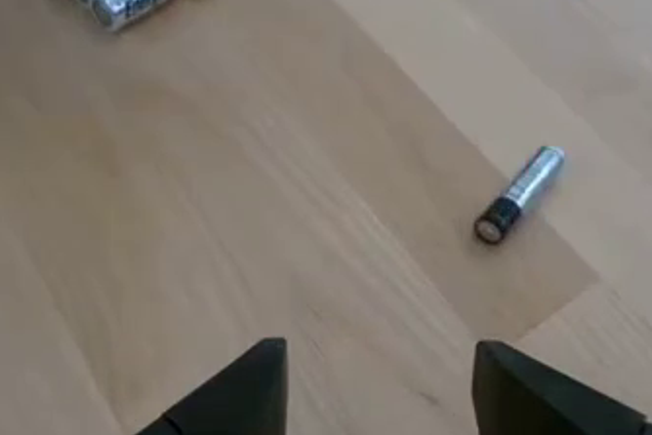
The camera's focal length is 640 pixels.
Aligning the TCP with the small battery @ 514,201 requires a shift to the right.
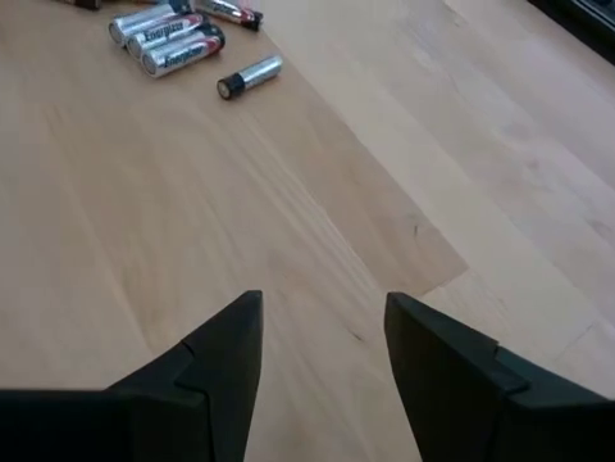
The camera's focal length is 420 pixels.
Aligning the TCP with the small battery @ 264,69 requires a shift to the left.
